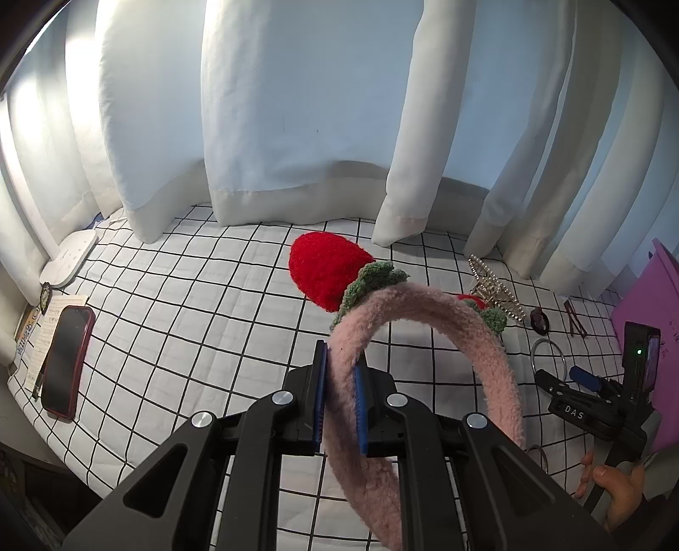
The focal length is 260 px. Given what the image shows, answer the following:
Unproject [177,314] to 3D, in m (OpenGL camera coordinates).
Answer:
(-0.185, -0.035, -0.254)

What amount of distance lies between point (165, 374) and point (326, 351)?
0.20 m

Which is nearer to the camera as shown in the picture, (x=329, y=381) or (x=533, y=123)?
(x=329, y=381)

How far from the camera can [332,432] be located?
0.297ft

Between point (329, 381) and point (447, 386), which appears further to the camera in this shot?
point (447, 386)

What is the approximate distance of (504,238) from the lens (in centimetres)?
32.7

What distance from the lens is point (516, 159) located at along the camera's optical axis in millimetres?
215

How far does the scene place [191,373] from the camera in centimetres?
21.5

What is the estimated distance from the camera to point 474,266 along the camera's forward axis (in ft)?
1.05

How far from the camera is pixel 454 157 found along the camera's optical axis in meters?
0.29

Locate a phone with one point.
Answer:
(63, 356)

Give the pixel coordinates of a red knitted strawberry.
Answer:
(326, 267)

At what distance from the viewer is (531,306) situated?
29.6 cm

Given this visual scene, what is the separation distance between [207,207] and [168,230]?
0.08m

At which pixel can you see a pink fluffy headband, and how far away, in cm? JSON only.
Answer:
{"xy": [488, 352], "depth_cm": 13.9}

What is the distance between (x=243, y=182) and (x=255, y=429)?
0.978 feet

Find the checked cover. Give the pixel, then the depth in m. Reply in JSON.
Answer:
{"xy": [191, 322], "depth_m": 0.250}

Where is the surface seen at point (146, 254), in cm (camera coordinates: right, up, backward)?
(-28.8, 4.3, -30.8)

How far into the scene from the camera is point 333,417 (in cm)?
9.3

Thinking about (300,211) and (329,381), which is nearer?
(329,381)

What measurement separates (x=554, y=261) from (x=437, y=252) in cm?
19.3
